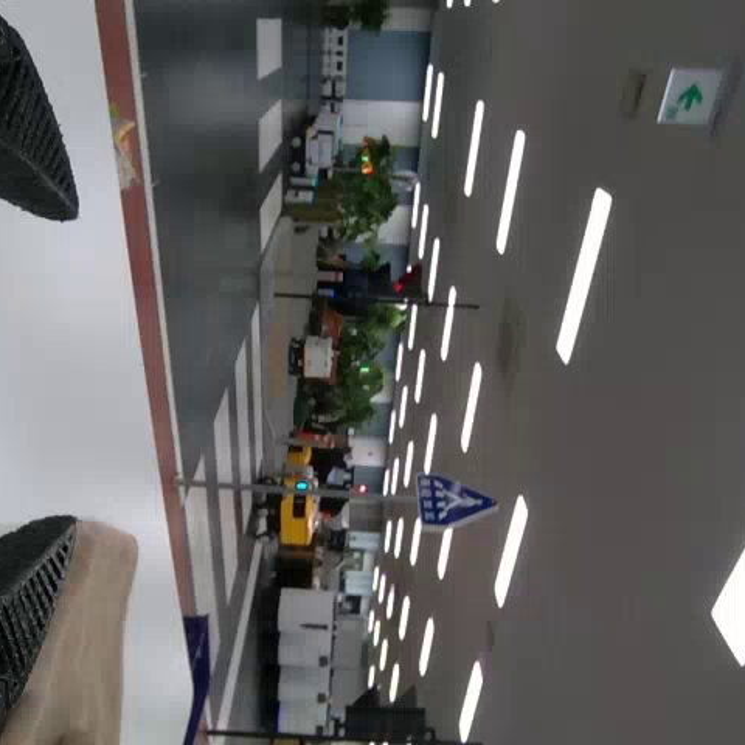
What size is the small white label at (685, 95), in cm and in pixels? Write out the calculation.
Physical span ≈ 25.1 cm
Edge pixels: (664, 91), (717, 102)
Span in the image = √((717 − 664)² + (102 − 91)²) = 54 px
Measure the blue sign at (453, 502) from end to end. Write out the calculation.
Physical span ≈ 48.5 cm
Edge pixels: (418, 502), (495, 502)
Span in the image = 495 − 418 = 77 px
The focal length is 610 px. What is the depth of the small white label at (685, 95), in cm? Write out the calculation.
Depth = focal length × physical span ÷ span in the image = 610 × 25.1 ÷ 54 = 283.5 cm
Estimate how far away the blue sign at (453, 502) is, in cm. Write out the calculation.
Depth = focal length × physical span ÷ span in the image = 610 × 48.5 ÷ 77 = 384.2 cm
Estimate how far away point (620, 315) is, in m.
3.760
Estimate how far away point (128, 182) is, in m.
2.053
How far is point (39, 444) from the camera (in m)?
0.480
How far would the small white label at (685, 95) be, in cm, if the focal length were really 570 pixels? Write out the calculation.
Depth = focal length × physical span ÷ span in the image = 570 × 25.1 ÷ 54 = 264.9 cm
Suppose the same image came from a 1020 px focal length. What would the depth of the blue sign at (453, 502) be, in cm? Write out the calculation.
Depth = focal length × physical span ÷ span in the image = 1020 × 48.5 ÷ 77 = 642.5 cm
